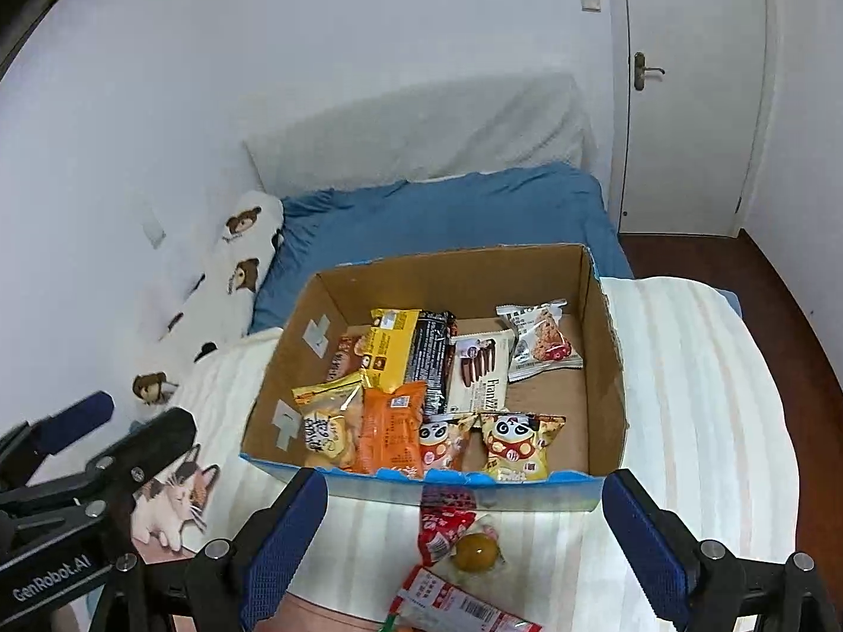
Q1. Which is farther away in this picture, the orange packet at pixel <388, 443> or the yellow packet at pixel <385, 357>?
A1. the yellow packet

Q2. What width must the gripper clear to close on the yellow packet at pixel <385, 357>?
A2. 6 centimetres

